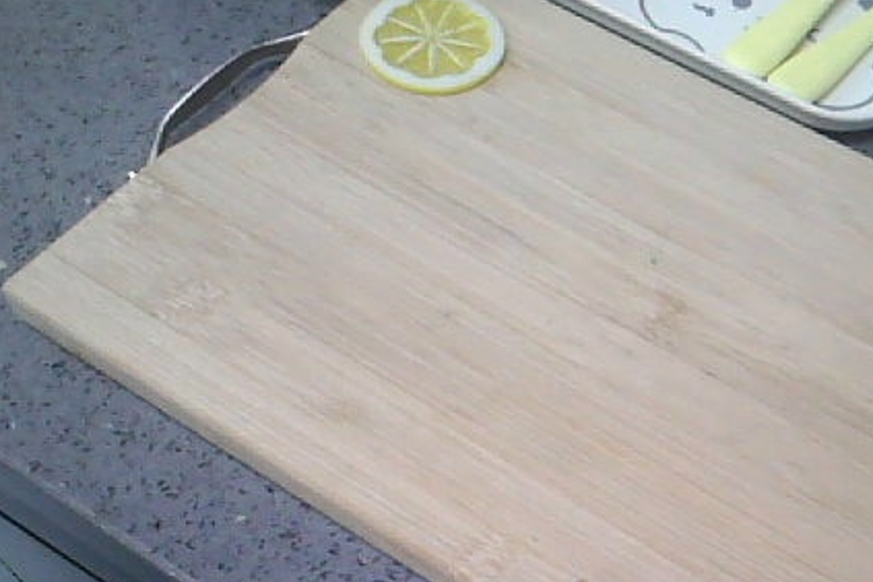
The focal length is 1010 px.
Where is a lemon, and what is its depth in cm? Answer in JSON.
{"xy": [430, 40], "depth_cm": 40.8}
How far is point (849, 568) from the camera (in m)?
0.312
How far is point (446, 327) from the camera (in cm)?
34.4
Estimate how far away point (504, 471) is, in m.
0.319
